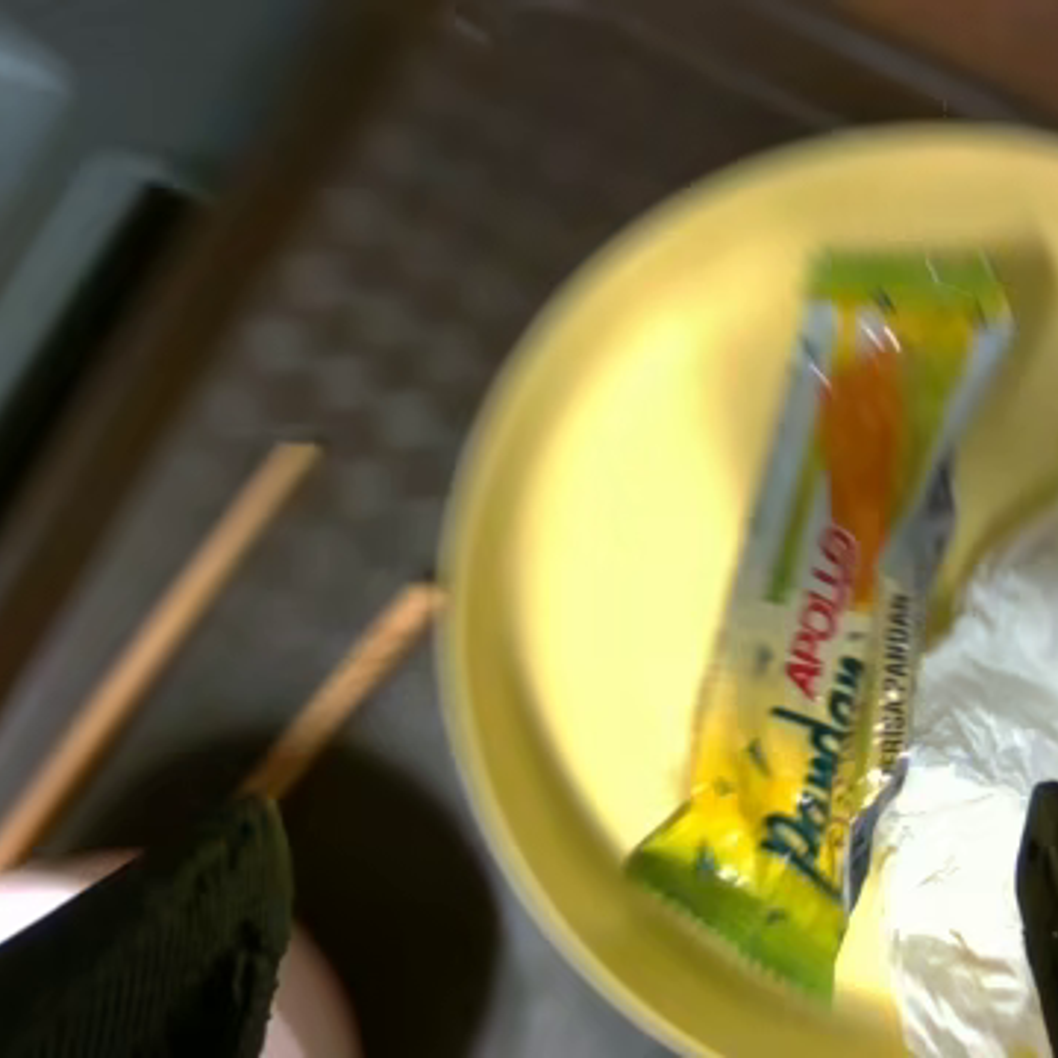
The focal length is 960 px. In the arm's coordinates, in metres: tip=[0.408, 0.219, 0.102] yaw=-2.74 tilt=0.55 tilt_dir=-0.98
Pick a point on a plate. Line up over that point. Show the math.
Plate: pixel (627, 421)
Spot straight below the gripper: (692, 759)
Offset right in the picture ≈ -0.014 m
Offset up in the picture ≈ 0.069 m
Picture right, in the arm's axes = (cos(yaw), sin(yaw)) = (cos(-2.74), sin(-2.74)) = (-0.920, -0.391)
Picture up, in the arm's axes = (-sin(yaw), cos(yaw)) = (0.391, -0.920)
Move = offset right × picture right + offset up × picture up = -0.014 × (-0.920, -0.391) + 0.069 × (0.391, -0.920) = (0.040, -0.058) m
New position = tip + move = (0.408, 0.219) + (0.040, -0.058) = (0.448, 0.161) m
Distance to move = √(0.040² + (-0.058)²) = 0.070 m
Lined up to begin with (within 0.02 m)? 0.070 ≥ 0.02, so no
